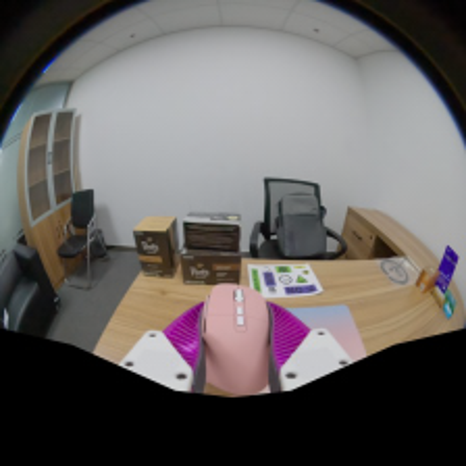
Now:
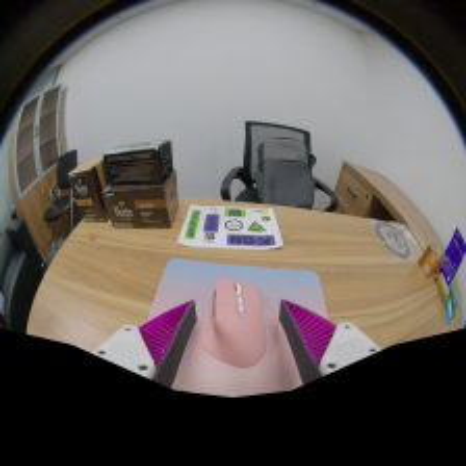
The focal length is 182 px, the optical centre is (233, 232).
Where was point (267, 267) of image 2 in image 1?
[316, 306]
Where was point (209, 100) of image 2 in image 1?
[226, 155]
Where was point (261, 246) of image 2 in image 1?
[308, 293]
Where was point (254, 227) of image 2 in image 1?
[300, 280]
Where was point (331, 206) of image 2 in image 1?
[342, 251]
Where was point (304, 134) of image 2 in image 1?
[314, 186]
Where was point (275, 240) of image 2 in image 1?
[316, 287]
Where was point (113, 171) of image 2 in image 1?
[193, 238]
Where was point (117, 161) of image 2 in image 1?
[199, 229]
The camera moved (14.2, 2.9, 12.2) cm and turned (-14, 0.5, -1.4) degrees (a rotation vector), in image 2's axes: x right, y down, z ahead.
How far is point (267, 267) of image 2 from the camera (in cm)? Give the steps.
In image 1: (316, 306)
Lens distortion: too large to triangulate
Estimated depth ~ 30.7 cm
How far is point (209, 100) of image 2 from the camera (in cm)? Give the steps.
In image 1: (226, 155)
Lens distortion: too large to triangulate
Estimated depth ~ 114.5 cm
